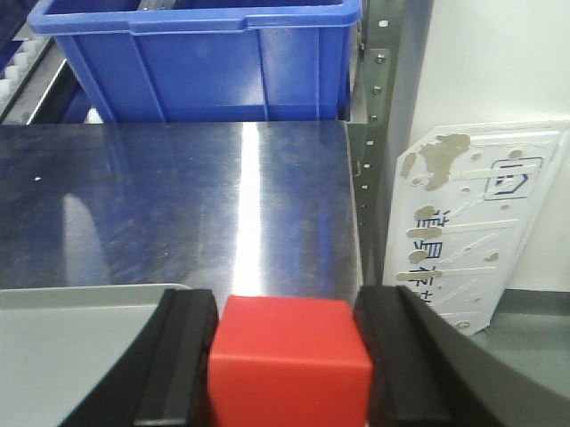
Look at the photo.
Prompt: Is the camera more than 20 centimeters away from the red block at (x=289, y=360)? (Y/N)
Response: N.

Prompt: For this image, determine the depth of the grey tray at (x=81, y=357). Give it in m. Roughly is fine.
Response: It's about 0.34 meters away.

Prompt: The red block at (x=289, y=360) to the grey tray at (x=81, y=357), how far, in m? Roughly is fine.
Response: About 0.30 meters apart.

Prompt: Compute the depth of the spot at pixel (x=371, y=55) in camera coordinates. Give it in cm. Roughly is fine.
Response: Its depth is about 65 centimeters.

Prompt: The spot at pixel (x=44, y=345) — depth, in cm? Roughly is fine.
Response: Close to 34 centimeters.

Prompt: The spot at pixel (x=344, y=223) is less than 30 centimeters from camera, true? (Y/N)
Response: N.

